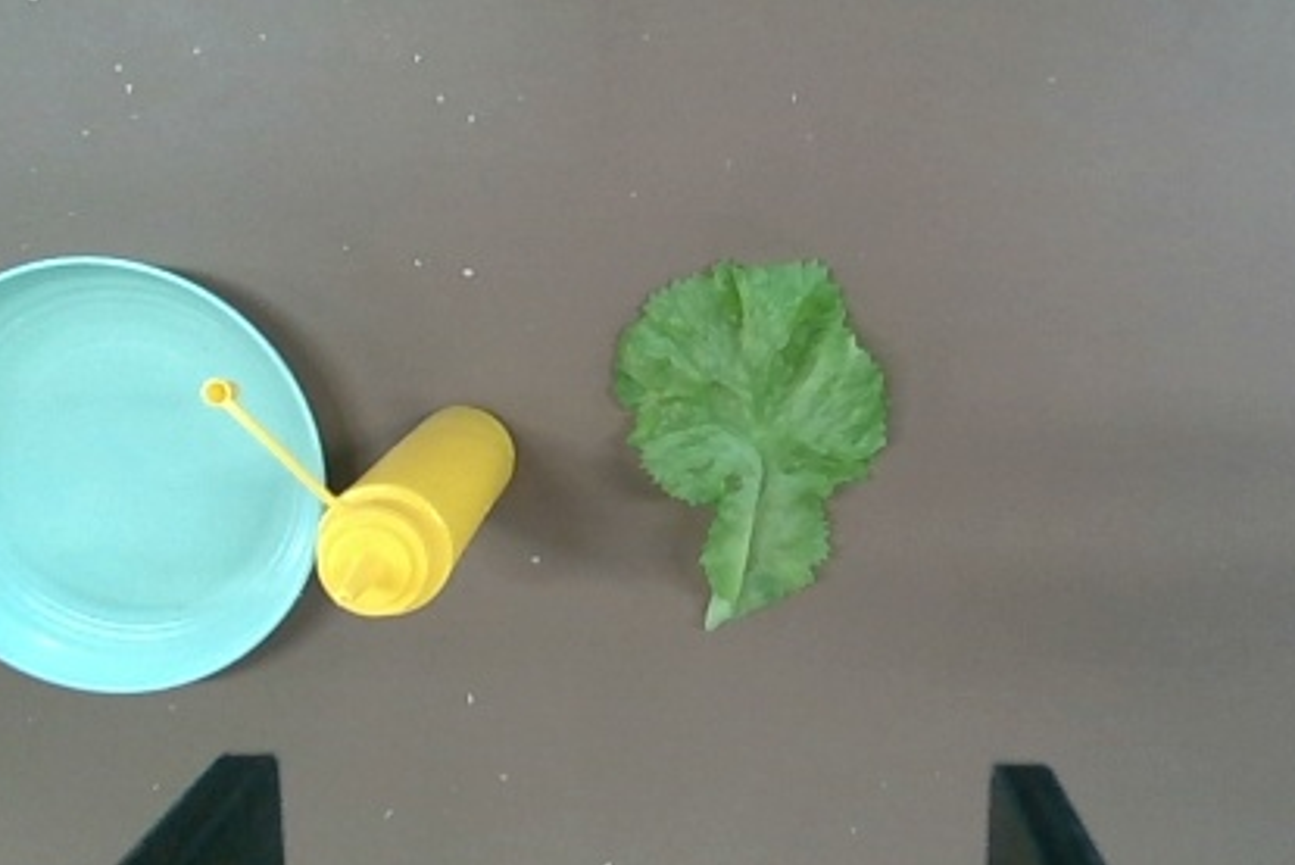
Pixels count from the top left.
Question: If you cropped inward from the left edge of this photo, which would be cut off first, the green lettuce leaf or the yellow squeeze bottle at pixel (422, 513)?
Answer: the yellow squeeze bottle

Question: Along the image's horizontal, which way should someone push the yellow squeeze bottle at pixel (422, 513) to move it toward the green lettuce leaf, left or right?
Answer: right

